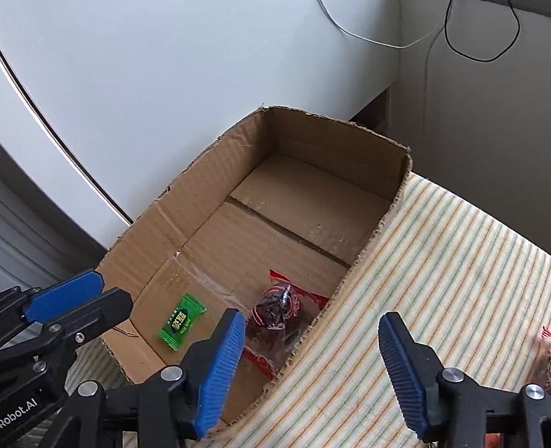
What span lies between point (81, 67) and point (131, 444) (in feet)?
1.048

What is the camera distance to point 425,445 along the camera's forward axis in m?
0.142

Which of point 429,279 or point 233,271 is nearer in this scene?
point 429,279

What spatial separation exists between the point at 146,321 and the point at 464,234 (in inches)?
11.63

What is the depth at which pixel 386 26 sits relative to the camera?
1.463ft

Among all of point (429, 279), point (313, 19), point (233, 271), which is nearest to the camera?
point (429, 279)

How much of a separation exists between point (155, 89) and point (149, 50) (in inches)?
1.63

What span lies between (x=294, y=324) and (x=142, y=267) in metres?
0.147

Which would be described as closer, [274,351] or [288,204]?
[274,351]

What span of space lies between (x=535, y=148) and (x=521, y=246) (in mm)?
403

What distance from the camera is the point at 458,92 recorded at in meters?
0.480

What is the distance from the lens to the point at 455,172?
0.628m

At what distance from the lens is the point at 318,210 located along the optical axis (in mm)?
266

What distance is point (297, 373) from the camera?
196 millimetres

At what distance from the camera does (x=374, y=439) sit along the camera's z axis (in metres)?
0.155

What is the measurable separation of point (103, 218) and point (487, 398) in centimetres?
32.0

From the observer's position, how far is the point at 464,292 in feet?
0.643

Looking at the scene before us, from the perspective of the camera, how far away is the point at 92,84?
0.200m

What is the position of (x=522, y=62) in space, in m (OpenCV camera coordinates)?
(0.418, -0.300, 0.325)

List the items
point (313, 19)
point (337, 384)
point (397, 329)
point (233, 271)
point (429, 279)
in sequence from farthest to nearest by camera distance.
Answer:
point (313, 19) → point (233, 271) → point (429, 279) → point (337, 384) → point (397, 329)

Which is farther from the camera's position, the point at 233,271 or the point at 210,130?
the point at 210,130

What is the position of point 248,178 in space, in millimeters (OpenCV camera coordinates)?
(-28, -47, 308)

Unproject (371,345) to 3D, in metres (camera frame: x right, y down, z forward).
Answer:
(0.068, 0.088, 0.194)
